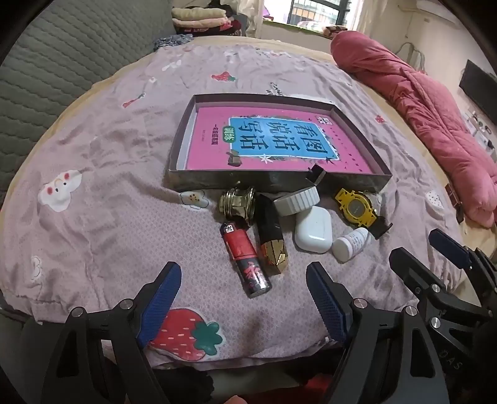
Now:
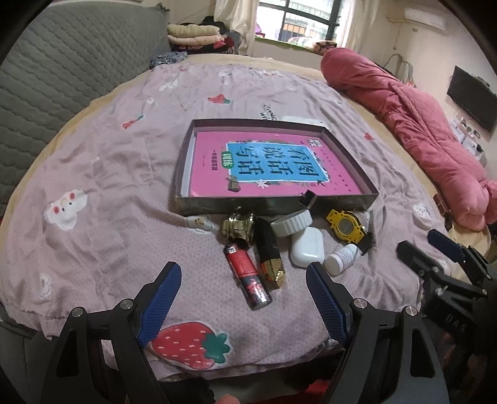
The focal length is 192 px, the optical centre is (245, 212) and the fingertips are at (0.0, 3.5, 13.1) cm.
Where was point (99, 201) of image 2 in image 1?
[93, 179]
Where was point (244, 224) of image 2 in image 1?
[242, 199]
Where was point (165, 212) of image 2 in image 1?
[159, 188]
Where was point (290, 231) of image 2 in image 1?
[295, 210]
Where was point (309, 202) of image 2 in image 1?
[317, 178]
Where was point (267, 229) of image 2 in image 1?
[269, 207]
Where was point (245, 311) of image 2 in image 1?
[240, 298]
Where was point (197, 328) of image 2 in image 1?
[187, 315]
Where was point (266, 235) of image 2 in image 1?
[268, 214]
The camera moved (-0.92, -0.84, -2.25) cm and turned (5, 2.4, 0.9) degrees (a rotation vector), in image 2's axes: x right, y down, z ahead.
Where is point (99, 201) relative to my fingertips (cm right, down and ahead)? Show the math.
Match in image 1: (93, 179)
Lens distortion: too large to triangulate
Estimated depth ≈ 22.1 cm
Right of the camera ≈ -21.4 cm
Down from the camera ≈ -1.7 cm
From the fingertips = (right, down, depth) − fingertips = (-21.4, -1.7, 22.1) − (0.0, 3.5, 13.1) = (-21.4, -5.2, 9.0) cm
Between the fingers? no
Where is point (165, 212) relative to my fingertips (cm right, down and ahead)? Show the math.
Match in image 1: (159, 188)
Lens distortion: too large to triangulate
Estimated depth ≈ 22.2 cm
Right of the camera ≈ -9.8 cm
Down from the camera ≈ -0.1 cm
From the fingertips = (right, down, depth) − fingertips = (-9.8, -0.1, 22.2) − (0.0, 3.5, 13.1) = (-9.8, -3.6, 9.1) cm
Between the fingers? no
